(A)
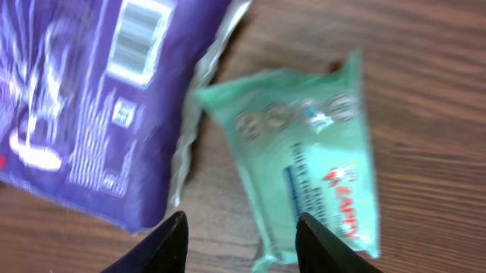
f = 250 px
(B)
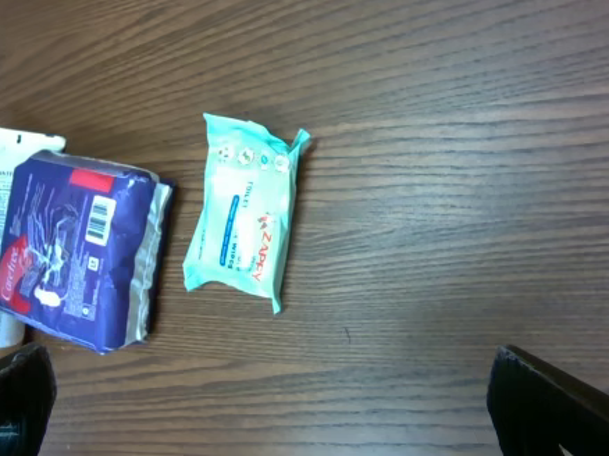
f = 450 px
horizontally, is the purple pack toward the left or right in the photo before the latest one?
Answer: left
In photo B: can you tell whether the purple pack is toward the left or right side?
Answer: left
